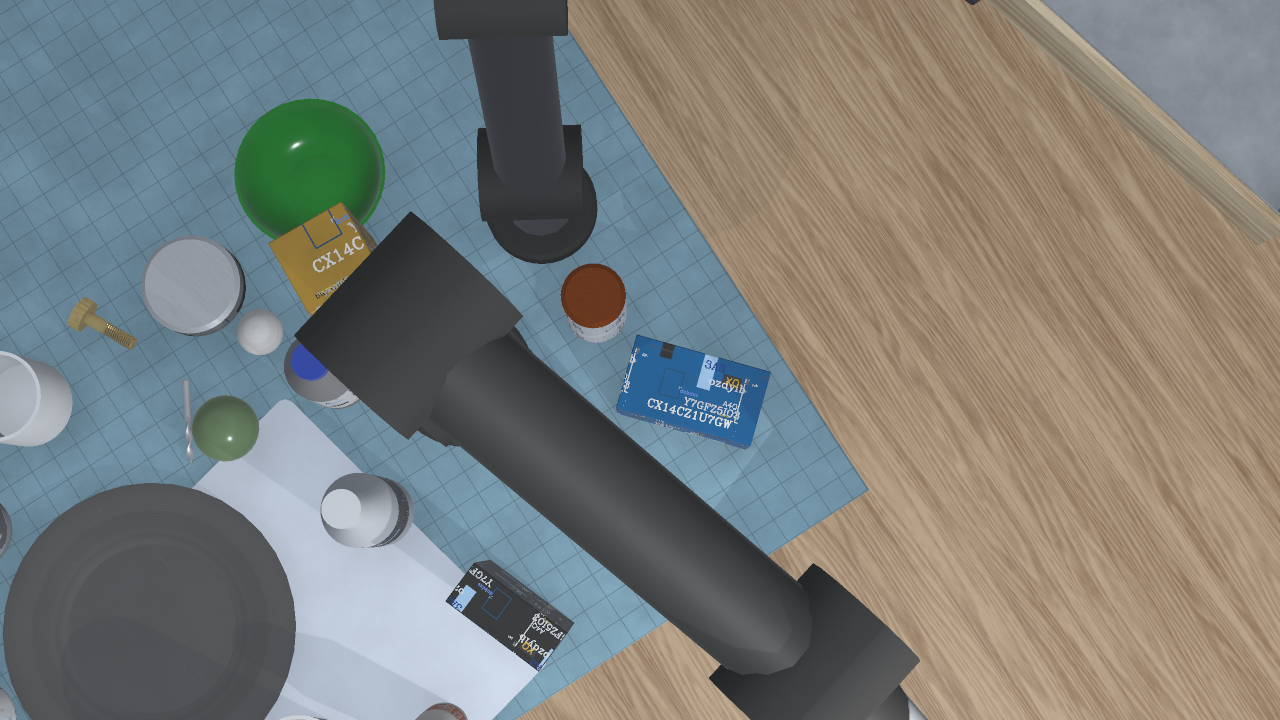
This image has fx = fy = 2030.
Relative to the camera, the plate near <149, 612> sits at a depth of 1.7 m.
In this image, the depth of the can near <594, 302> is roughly 1.6 m.
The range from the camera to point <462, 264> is 1.2 m.
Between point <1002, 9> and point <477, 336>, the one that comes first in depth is point <477, 336>.
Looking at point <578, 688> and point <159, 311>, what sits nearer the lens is point <159, 311>.
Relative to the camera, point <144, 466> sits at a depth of 1.8 m.
